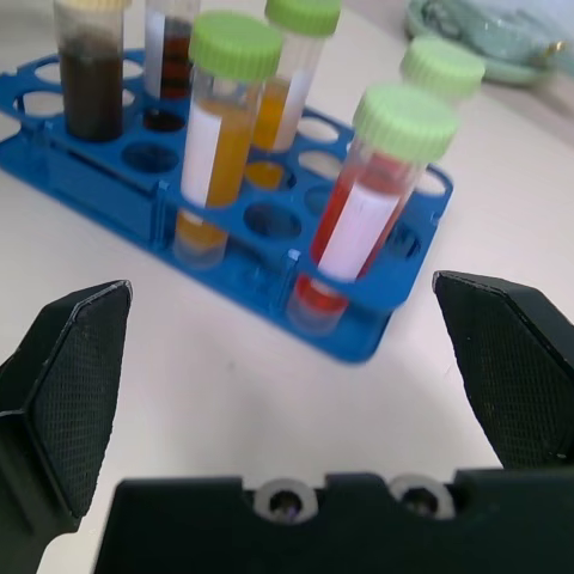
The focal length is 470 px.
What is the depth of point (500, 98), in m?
0.488
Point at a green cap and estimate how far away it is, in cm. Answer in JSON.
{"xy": [233, 47], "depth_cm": 16.1}
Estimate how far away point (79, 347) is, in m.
0.074
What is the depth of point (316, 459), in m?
0.195
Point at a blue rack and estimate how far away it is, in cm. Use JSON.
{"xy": [122, 182], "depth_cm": 22.7}
